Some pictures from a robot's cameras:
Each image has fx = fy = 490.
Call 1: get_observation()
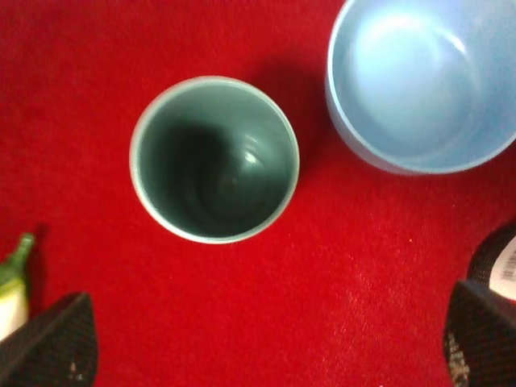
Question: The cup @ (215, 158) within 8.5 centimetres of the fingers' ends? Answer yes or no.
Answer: no

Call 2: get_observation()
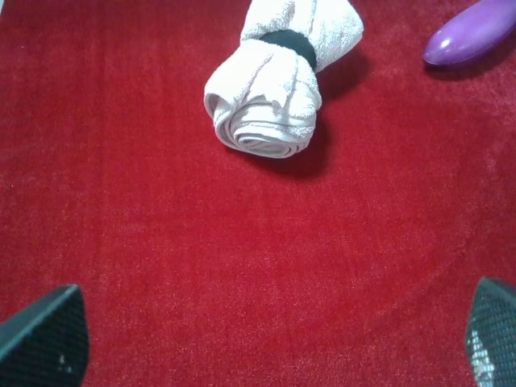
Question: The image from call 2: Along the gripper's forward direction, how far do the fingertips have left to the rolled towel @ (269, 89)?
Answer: around 25.8 centimetres

